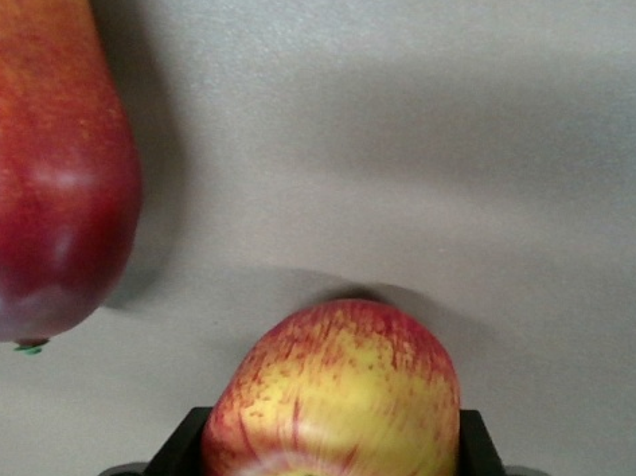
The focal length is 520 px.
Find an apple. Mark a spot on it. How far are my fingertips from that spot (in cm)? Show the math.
Where the fingertips would meet: at (334, 447), depth ≈ 16.4 cm
Apple: at (331, 432), depth ≈ 11.7 cm
Ahead = object depth - fingertip depth = 11.7 - 16.4 = -4.7 cm
Right of the fingertips ≈ 0.2 cm
Down from the fingertips ≈ -2.1 cm
Total distance = √(ahead² + right² + down²) = √((-4.7)² + 0.2² + (-2.1)²) = 5.2 cm
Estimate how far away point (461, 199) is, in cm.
16.1
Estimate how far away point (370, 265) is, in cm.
17.1
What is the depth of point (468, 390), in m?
0.18
